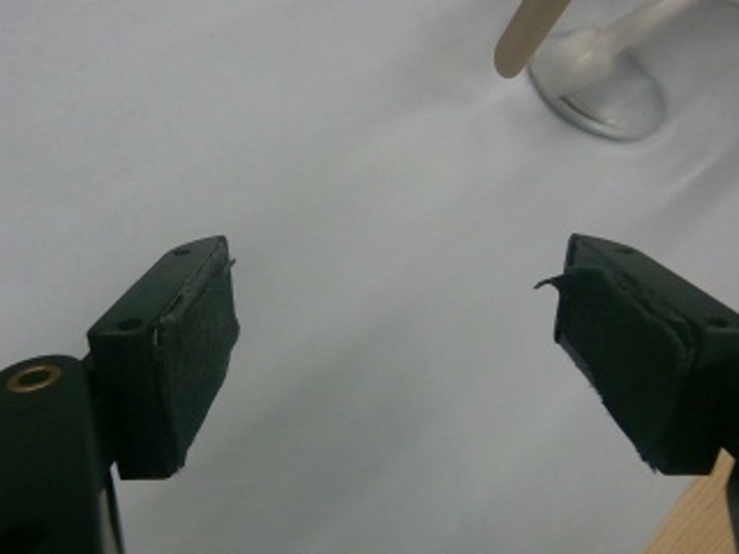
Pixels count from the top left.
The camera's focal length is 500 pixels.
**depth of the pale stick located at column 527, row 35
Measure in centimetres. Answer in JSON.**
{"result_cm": 19.9}

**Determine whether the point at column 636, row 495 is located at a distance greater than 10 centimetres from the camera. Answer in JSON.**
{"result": true}

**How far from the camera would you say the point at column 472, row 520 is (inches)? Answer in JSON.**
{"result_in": 6.3}

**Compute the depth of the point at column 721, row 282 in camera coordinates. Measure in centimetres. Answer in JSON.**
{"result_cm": 22.3}

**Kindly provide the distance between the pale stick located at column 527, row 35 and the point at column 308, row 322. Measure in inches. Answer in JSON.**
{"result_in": 5.6}

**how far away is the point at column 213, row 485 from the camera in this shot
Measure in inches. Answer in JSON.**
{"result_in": 5.8}

